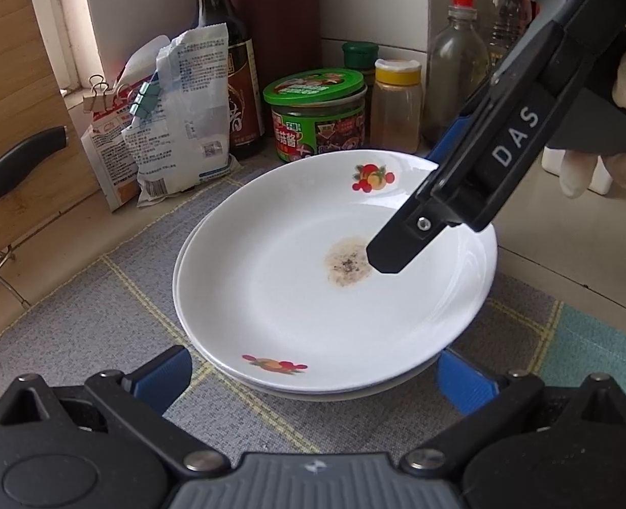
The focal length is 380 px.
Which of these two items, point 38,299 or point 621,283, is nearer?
point 621,283

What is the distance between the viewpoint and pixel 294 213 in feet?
0.823

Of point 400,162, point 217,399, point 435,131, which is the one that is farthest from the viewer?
point 435,131

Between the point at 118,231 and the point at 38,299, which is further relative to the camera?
the point at 118,231

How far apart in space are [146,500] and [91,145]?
355mm

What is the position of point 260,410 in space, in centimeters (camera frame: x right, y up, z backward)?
(-2.8, -8.3, -18.9)

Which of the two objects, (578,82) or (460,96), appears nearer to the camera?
(578,82)

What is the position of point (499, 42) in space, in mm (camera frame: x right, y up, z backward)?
(226, 259, -367)

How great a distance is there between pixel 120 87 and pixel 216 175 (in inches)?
5.11

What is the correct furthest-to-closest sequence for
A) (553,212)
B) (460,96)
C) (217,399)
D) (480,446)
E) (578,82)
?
(460,96) → (553,212) → (217,399) → (578,82) → (480,446)

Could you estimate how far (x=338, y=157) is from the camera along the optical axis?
0.252 m

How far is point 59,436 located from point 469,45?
40.2 cm

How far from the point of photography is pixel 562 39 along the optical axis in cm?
8.6

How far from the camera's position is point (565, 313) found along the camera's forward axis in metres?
0.214

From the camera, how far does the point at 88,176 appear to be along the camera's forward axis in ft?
0.930

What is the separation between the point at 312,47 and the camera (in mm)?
400

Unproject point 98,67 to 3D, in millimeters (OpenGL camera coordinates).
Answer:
(-241, 210, -337)

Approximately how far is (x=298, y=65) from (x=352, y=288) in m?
0.309

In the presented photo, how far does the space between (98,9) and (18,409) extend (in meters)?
0.405

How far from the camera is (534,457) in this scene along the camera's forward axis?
54 mm

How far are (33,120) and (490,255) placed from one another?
348 mm

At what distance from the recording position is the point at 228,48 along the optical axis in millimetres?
312

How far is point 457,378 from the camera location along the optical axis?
112mm
